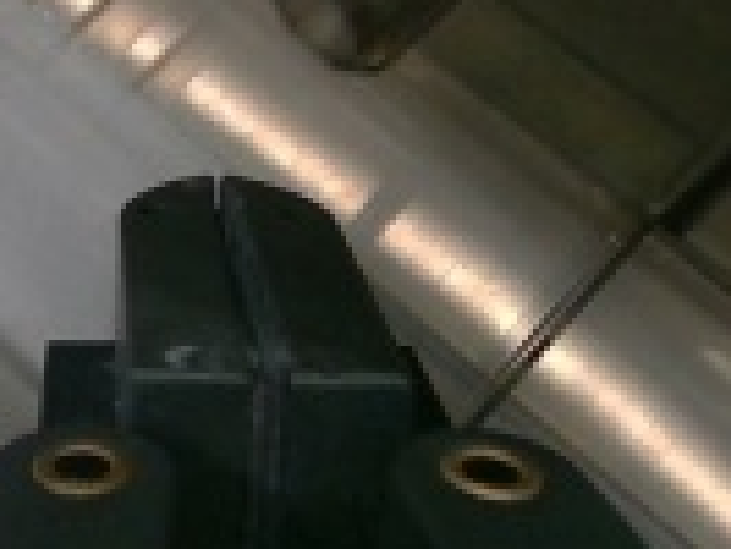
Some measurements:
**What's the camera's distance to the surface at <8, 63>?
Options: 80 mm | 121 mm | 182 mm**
121 mm

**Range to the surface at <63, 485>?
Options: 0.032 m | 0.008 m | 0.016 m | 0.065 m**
0.065 m

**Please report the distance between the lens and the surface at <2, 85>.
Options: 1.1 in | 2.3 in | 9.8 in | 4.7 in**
4.7 in

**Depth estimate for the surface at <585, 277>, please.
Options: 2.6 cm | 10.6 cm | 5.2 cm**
10.6 cm

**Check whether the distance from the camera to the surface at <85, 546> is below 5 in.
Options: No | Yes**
Yes

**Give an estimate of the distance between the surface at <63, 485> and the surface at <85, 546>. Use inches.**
0.2 in.

